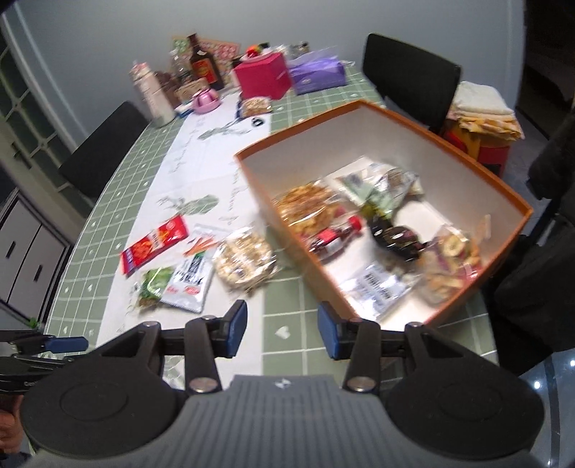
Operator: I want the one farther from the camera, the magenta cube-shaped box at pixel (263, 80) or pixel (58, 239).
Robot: Pixel (58, 239) is more distant.
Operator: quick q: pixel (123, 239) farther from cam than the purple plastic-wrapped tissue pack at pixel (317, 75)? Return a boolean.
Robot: False
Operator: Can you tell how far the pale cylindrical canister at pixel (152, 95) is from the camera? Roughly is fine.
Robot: Roughly 70 centimeters from the viewpoint.
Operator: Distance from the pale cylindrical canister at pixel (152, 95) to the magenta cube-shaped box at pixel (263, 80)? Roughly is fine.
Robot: About 38 centimeters.
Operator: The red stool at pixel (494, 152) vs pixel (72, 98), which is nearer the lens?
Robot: The red stool at pixel (494, 152) is closer to the camera.
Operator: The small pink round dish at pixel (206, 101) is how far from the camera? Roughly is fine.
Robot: Maybe 73 centimeters.
